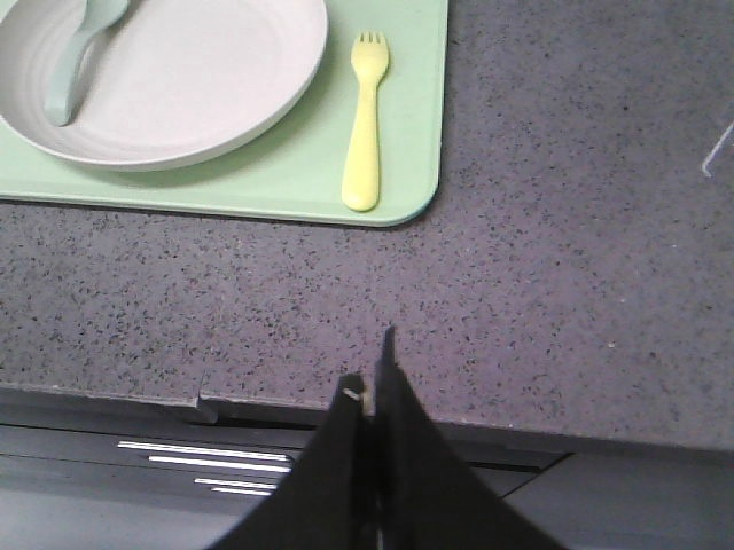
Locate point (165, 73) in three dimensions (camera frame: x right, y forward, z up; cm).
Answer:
(-13.8, 39.8, 13.2)

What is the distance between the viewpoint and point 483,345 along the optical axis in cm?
29.9

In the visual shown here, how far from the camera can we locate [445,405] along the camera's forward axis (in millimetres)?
285

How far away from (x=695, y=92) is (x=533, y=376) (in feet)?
0.767

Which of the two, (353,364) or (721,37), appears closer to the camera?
(353,364)

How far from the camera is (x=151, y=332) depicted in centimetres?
31.0

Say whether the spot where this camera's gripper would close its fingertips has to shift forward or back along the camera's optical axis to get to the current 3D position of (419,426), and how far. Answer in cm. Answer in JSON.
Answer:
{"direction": "back", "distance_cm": 2.6}

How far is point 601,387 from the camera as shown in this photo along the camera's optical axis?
28.6 cm

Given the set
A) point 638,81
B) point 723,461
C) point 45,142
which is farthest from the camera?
point 638,81

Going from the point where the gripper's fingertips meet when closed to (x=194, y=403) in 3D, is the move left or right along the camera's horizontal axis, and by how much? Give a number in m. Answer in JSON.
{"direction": "left", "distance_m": 0.089}

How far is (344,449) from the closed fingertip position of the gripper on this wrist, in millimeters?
34

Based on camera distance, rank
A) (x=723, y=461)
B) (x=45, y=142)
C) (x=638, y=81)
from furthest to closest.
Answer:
(x=638, y=81)
(x=45, y=142)
(x=723, y=461)

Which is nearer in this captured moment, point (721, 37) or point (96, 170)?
point (96, 170)

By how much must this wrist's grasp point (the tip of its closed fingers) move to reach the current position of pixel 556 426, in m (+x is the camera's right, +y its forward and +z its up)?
(0.091, 0.161, -0.049)

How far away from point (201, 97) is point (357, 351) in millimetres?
211

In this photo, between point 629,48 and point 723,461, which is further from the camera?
point 629,48

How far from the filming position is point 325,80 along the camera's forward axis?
0.393 meters

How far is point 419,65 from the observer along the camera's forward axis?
396 mm

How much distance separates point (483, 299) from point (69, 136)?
0.929ft

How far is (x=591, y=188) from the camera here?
344mm

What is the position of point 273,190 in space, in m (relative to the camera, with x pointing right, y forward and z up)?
(-0.056, 0.351, 0.044)

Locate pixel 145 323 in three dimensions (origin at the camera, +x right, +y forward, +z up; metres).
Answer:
(-0.120, 0.313, -0.034)

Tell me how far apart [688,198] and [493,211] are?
0.376 feet

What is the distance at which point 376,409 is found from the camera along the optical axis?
0.316ft

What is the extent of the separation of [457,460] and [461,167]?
0.293 m

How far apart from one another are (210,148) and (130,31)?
15.8 centimetres

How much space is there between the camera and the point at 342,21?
42.0 cm
